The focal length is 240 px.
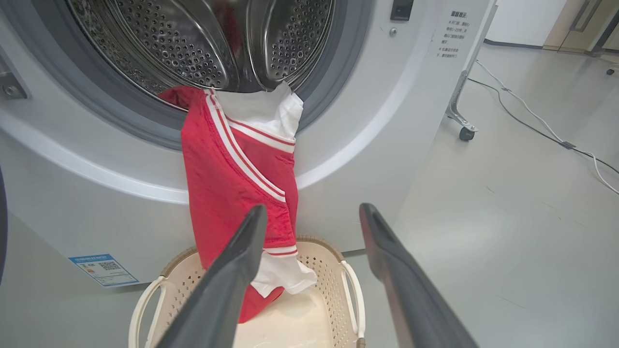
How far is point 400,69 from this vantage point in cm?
24.8

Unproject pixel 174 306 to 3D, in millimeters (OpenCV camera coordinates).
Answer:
(-192, 172, 327)

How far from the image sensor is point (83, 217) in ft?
0.916

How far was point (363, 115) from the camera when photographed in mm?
275

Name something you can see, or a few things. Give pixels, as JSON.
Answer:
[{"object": "grey rubber ring", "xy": [111, 111]}, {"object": "perforated steel drum", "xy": [193, 43]}]

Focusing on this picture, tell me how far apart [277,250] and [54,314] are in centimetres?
45.1

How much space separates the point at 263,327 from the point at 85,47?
38.5cm

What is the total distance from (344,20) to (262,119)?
0.414ft

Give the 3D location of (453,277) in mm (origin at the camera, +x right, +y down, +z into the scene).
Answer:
(303, 198, 496)

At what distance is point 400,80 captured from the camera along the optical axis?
0.254 m

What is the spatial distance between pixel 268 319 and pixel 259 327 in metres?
0.016

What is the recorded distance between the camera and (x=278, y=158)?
0.241 metres

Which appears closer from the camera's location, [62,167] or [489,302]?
[62,167]

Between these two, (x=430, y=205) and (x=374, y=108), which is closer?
(x=374, y=108)

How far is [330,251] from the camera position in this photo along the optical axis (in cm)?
29.1

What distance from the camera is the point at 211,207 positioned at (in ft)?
0.818

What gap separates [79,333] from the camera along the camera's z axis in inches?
14.47
